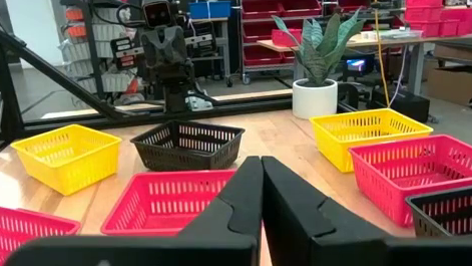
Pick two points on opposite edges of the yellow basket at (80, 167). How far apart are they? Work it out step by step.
True span ≈ 15.6 cm
Opposite edges: (27, 173), (119, 144)
Apparent span = √((119 − 27)² + (173 − 144)²) = 96 px
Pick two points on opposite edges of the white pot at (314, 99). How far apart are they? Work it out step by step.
True span ≈ 9.3 cm
Opposite edges: (293, 98), (337, 98)
Apparent span = 337 − 293 = 44 px
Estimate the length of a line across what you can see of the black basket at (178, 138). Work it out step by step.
True span ≈ 16.1 cm
Opposite edges: (135, 145), (239, 145)
Apparent span = 239 − 135 = 104 px
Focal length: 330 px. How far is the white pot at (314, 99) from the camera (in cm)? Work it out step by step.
Distance from the camera = focal length × true span ÷ apparent span = 330 × 9.3 ÷ 44 = 69.8 cm
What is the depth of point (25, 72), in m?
5.468
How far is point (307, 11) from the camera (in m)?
4.272
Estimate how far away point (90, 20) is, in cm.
245.0
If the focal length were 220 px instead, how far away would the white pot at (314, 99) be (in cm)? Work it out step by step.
Distance from the camera = focal length × true span ÷ apparent span = 220 × 9.3 ÷ 44 = 46.5 cm
